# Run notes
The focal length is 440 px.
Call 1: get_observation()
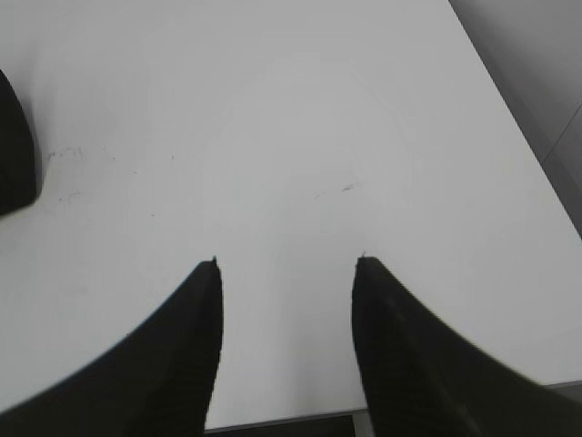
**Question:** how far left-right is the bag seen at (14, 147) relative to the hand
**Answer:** From here, 236 millimeters left.

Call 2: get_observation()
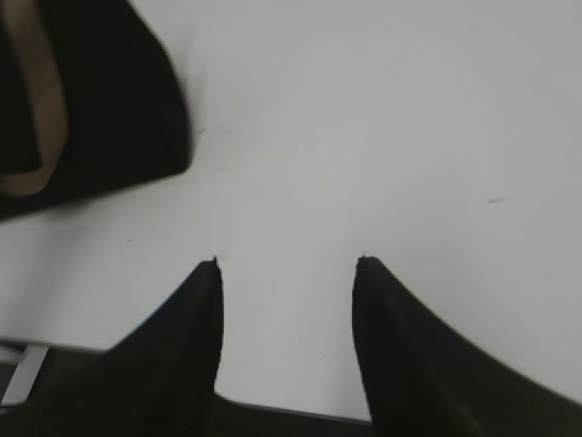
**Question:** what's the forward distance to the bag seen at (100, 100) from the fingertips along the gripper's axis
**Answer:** Estimated 283 millimeters.

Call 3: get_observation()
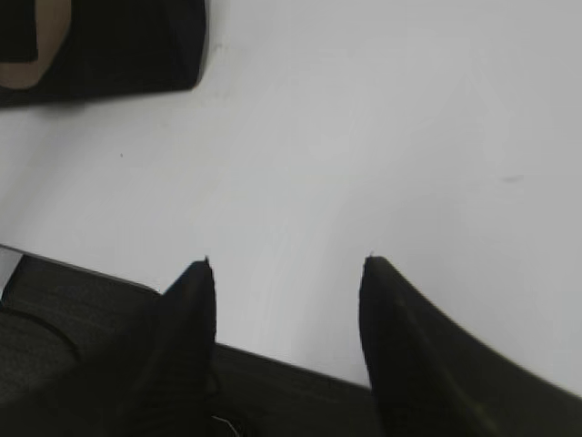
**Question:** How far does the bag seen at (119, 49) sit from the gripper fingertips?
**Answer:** About 315 millimeters straight-line.

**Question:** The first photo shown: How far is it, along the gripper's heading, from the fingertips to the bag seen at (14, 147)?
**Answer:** 287 millimeters more.

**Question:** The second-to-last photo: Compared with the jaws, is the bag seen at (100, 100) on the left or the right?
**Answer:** Left for the bag seen at (100, 100).

